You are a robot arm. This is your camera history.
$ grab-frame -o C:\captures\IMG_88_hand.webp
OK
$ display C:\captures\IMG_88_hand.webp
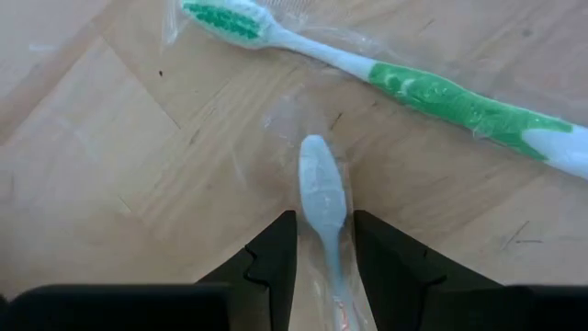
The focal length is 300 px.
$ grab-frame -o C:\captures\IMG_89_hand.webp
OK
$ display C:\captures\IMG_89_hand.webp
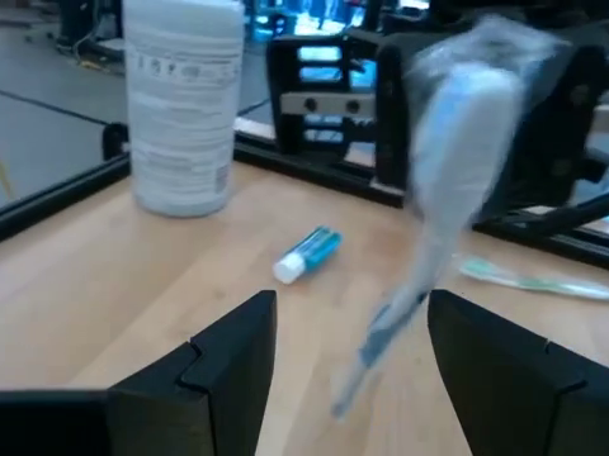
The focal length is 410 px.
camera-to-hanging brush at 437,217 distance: 9.5 centimeters
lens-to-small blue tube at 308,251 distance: 39.3 centimeters
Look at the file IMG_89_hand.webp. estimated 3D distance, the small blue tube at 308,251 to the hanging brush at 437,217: 30.1 centimeters
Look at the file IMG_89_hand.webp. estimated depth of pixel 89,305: 31.8 centimeters
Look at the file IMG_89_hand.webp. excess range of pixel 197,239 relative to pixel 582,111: 28.6 centimeters
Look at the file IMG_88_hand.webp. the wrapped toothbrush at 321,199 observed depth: 9.8 centimeters
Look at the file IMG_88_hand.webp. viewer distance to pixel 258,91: 9.9 centimeters
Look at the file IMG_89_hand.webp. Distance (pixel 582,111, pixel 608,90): 2.7 centimeters
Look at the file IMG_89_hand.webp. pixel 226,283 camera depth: 36.6 centimeters
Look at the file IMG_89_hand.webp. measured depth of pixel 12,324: 29.2 centimeters
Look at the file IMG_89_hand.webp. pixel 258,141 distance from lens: 62.1 centimeters
